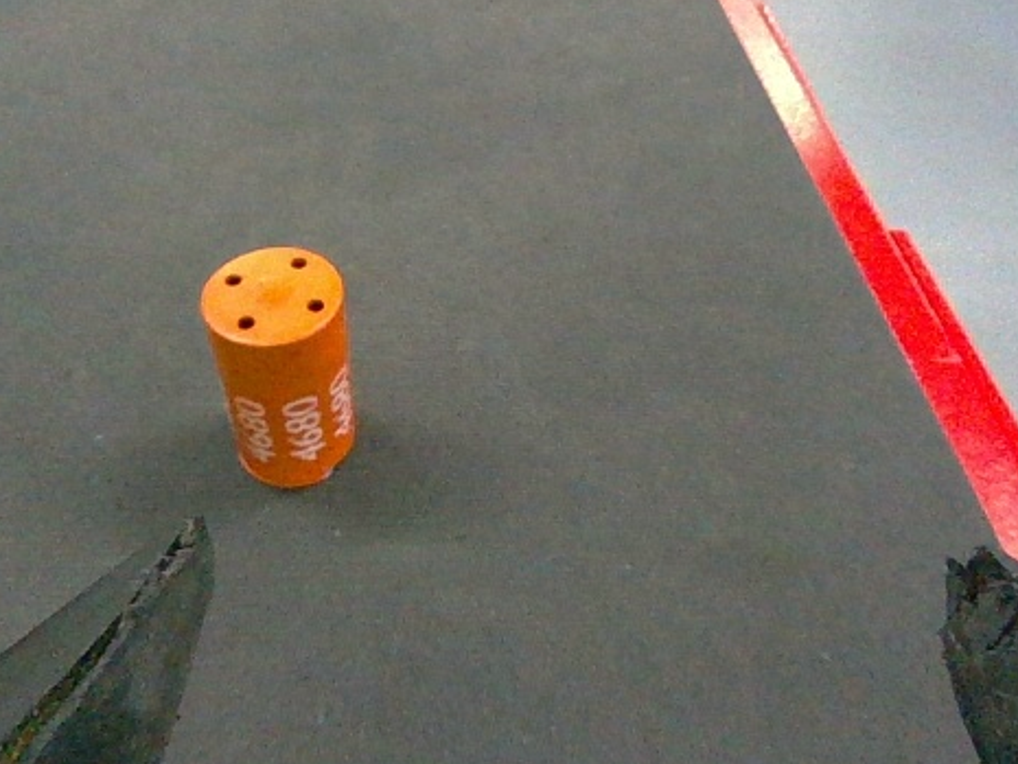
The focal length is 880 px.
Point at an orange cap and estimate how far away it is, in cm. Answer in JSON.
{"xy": [272, 303], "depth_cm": 27.8}
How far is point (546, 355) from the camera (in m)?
0.379
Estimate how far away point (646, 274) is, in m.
0.423
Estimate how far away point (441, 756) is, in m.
0.260
